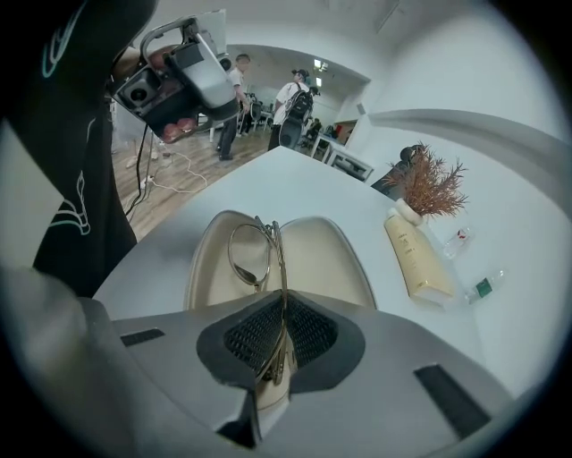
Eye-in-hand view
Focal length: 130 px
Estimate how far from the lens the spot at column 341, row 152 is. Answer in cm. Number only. 147.3
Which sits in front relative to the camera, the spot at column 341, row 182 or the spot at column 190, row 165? spot at column 341, row 182
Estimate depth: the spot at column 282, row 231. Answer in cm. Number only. 17.1
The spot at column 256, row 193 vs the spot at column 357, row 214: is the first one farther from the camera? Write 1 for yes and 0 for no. 0
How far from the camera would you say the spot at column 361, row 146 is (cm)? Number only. 203.2
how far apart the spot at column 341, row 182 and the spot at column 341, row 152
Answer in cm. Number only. 132.8
